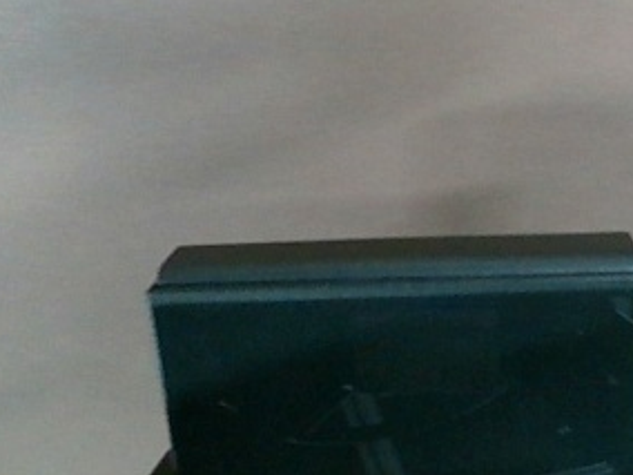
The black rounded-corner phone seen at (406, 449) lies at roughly 0.129 metres from the camera.
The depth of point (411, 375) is 0.125 metres.
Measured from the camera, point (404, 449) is 0.129 metres away.
